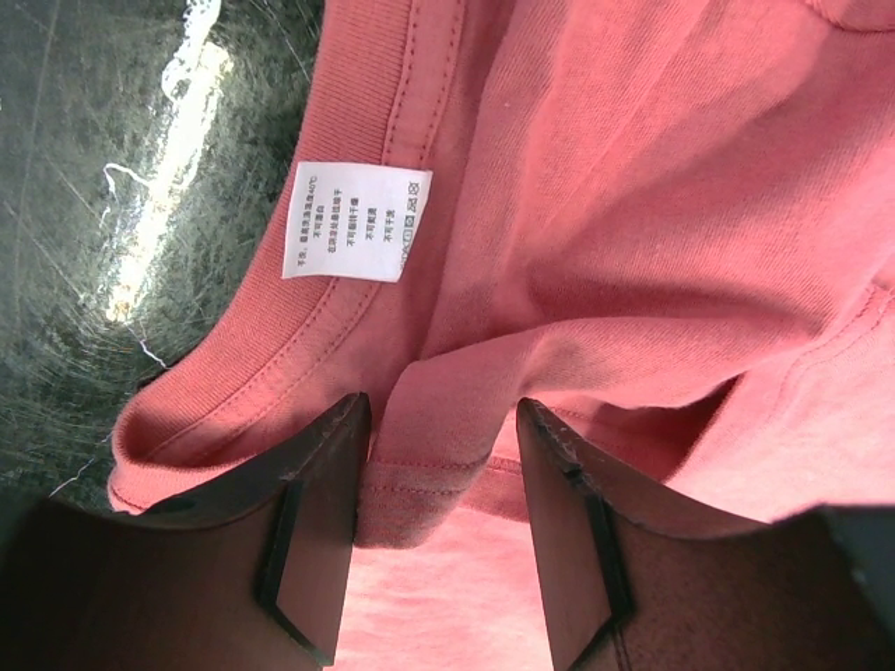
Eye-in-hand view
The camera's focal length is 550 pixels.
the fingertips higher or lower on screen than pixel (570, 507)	Higher
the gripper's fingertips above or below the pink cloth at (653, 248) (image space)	Below
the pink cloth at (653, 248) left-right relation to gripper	Right
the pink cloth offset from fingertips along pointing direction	17mm
